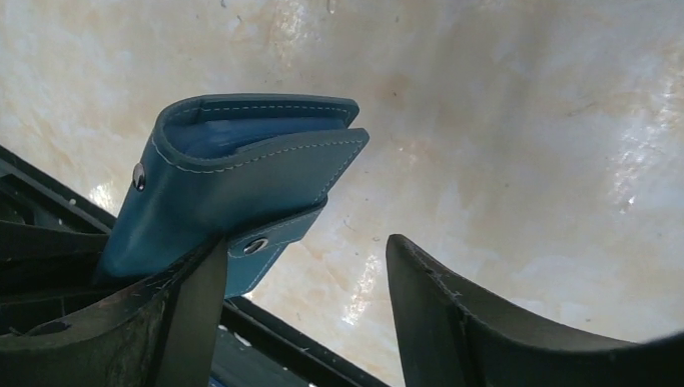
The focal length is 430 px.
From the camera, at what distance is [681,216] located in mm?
163

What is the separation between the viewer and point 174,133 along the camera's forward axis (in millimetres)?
98

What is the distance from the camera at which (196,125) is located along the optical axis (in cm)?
10.4

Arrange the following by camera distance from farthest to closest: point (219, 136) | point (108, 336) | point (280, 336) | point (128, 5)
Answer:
point (280, 336) → point (128, 5) → point (219, 136) → point (108, 336)

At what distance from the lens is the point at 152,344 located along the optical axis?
7.7cm

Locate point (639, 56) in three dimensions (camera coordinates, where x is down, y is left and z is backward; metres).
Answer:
(-0.046, -0.099, -0.148)

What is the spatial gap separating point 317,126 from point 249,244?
4.8 centimetres

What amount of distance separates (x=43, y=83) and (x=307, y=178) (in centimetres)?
26.0

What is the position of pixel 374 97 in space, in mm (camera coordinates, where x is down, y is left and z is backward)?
(-43, -14, -192)

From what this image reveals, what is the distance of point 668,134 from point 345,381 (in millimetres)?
225

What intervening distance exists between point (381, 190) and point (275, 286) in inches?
4.11

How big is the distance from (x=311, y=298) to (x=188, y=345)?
165mm

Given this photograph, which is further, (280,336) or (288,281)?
(280,336)

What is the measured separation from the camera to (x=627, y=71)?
0.494 ft

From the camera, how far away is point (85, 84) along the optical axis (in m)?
0.268

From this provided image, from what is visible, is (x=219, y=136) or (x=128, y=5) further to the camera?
(x=128, y=5)

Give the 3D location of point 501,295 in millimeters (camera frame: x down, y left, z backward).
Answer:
(48, -74, -207)

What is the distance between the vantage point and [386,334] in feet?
0.815

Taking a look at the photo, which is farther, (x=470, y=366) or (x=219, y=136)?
(x=219, y=136)

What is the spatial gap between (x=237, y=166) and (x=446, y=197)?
120 millimetres

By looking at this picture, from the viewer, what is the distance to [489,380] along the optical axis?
6.5 cm

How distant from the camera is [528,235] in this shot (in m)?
0.190

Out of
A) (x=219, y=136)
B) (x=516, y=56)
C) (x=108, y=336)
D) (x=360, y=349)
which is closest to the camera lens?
(x=108, y=336)
